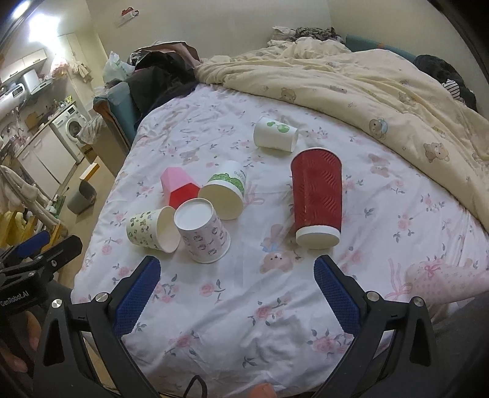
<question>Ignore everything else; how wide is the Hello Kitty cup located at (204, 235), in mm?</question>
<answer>54</answer>
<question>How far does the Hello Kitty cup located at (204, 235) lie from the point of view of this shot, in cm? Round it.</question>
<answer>22</answer>
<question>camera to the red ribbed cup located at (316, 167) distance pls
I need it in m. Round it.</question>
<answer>0.24</answer>
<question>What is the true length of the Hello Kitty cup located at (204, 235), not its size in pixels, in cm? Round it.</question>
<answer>9</answer>
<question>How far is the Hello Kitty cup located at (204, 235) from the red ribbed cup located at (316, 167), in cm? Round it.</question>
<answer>17</answer>
